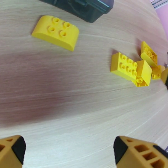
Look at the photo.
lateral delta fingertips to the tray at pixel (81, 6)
17 mm right
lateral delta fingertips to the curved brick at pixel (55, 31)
18 mm left
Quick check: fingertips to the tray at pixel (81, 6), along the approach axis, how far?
116 mm
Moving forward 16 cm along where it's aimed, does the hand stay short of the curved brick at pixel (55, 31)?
No
